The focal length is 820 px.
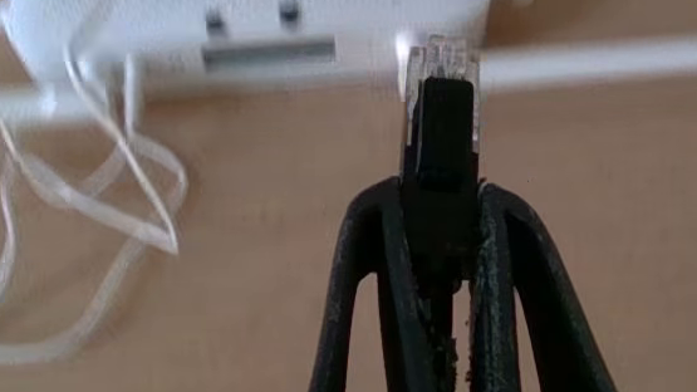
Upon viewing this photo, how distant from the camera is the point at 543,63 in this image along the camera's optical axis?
14.35 inches

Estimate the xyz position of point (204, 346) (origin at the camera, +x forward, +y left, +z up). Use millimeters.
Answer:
(312, 55, -58)

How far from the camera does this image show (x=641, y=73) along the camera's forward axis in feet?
1.203

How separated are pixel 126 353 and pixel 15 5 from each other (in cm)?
16.3

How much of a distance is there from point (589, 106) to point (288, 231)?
0.145 meters

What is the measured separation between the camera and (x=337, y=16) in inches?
13.51

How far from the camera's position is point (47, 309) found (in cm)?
32.3

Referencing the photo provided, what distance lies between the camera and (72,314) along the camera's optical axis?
0.322 m

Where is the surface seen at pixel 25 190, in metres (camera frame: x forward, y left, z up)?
(0.351, 0.137, 0.002)

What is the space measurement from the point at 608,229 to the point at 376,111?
0.364 feet

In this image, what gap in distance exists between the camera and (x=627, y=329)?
30.9 centimetres

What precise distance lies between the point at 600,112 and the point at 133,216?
0.206 meters

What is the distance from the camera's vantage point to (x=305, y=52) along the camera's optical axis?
13.79 inches

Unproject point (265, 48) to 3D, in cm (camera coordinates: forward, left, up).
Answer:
(34.9, 3.5, 6.2)

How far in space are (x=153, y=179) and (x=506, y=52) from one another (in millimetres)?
171

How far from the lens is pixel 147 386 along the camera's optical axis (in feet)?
1.001

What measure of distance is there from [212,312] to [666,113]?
0.214m

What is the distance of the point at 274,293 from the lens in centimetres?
32.0
